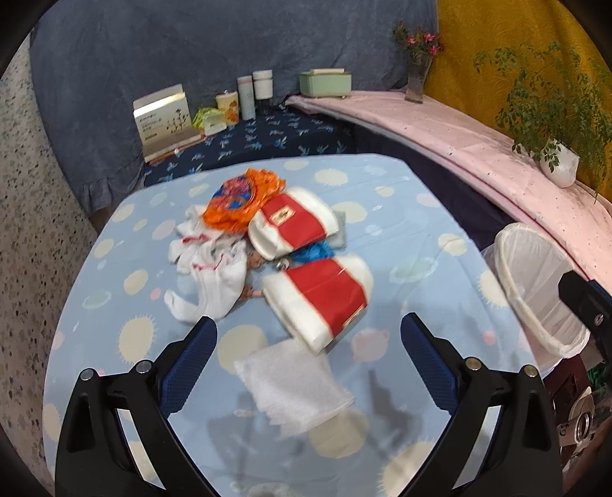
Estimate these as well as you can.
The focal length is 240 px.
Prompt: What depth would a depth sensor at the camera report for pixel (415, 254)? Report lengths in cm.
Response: Its depth is about 28.2 centimeters.

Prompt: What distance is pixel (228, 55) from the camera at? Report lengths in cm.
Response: Looks like 64.1 centimeters.

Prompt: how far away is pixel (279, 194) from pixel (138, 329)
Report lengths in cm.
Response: About 25.0 centimeters.

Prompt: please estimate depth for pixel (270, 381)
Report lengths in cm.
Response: Roughly 16.3 centimeters from the viewpoint.

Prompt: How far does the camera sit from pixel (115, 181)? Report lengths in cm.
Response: 65.2 centimeters or so.

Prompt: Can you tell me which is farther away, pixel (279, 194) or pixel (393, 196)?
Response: Pixel (393, 196), it's more distant.

